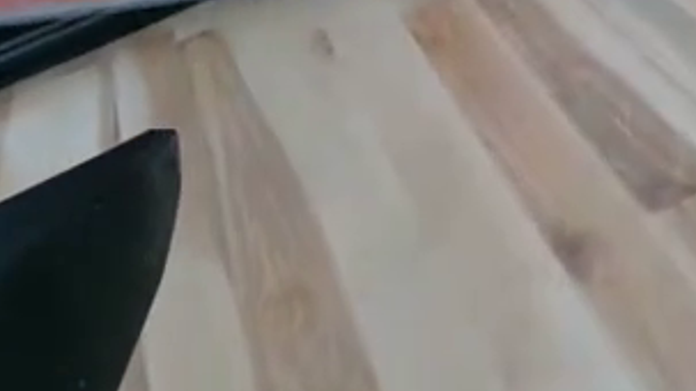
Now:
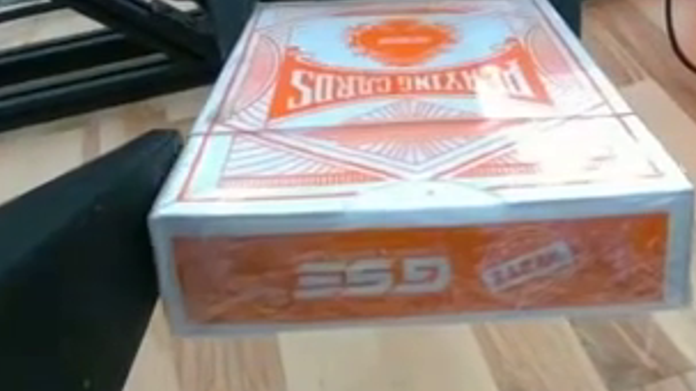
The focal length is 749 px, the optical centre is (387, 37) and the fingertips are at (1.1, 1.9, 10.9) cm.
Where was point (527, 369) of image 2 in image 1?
[563, 202]
